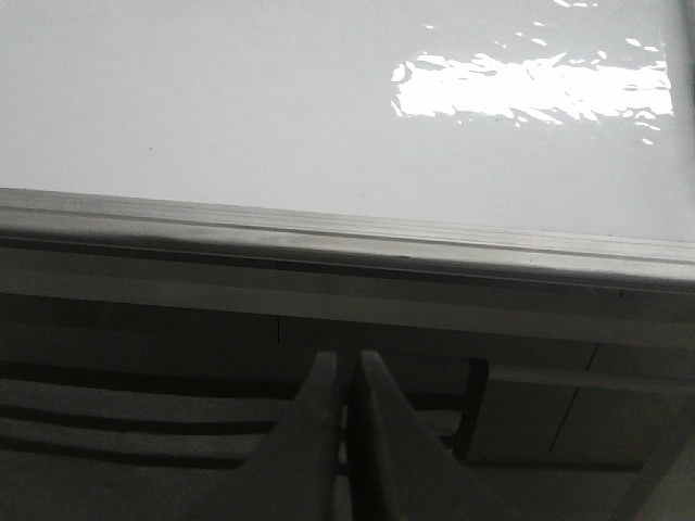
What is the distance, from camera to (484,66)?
241 mm

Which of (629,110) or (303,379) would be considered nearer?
(629,110)

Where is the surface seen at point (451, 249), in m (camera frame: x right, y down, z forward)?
(0.044, 0.004, 0.227)

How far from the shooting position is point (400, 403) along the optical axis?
0.090 m

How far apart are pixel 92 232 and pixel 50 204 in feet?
0.082

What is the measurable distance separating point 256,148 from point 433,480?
189 mm

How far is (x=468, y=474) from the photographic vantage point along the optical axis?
0.072 m

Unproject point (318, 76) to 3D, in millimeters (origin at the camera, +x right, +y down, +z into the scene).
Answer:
(-13, -73, 242)

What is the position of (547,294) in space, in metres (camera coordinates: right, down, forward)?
(0.083, 0.023, 0.224)

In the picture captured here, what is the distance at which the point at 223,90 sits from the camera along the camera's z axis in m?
0.242

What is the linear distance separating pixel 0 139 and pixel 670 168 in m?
0.293

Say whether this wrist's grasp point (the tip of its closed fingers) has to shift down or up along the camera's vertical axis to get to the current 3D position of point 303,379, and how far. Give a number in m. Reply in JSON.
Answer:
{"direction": "down", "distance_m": 0.048}

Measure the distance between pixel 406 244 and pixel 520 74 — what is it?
0.093m

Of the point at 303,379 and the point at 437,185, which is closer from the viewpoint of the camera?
the point at 437,185

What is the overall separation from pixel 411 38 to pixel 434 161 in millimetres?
59

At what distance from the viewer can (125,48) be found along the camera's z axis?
0.247 meters

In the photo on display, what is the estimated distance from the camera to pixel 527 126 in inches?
9.30

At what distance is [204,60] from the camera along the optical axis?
0.245m

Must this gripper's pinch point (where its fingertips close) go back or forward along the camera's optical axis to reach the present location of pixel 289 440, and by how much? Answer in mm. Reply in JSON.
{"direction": "back", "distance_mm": 39}

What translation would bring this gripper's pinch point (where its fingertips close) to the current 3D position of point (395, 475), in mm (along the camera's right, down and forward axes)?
(7, -2, -46)

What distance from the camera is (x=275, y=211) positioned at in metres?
0.232

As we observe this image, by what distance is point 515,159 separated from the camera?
0.233m

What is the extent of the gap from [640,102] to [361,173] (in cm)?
12.6

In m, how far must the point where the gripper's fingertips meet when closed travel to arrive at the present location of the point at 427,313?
0.115
